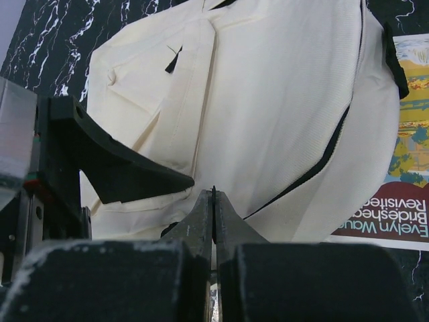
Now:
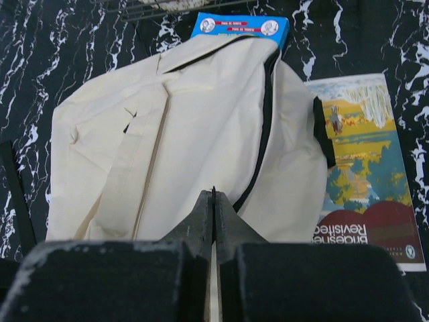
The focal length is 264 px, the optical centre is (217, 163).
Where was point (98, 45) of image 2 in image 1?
[134, 4]
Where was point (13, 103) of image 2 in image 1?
[46, 63]
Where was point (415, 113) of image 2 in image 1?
out of view
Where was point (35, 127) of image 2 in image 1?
[66, 87]
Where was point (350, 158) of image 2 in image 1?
[413, 126]
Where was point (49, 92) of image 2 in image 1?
[81, 52]
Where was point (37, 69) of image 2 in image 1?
[71, 29]
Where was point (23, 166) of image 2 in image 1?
hidden
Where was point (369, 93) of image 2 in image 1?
out of view
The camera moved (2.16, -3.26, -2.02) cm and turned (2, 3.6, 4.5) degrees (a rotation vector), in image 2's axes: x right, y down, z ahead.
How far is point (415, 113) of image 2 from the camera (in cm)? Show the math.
In image 1: out of view, so can't triangulate
Depth by eye ≈ 27.6 cm
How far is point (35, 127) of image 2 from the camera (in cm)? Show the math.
In image 1: (66, 87)
Lens distortion: small
Without the rotation = (66, 87) rotated by (-2, -3.6, -4.5) degrees = (39, 107)
Parallax in y = 107 - 127 = -20 px
Pixels from centre = 107 - 163 = -56 px
Depth = (focal length · move down - pixels from centre · move ahead) / parallax = (264 · (-3.26) - (-56) · (-2.02)) / (-20) = (-860.64 - 113.12) / (-20) = -973.76 / (-20) = 48.7 cm
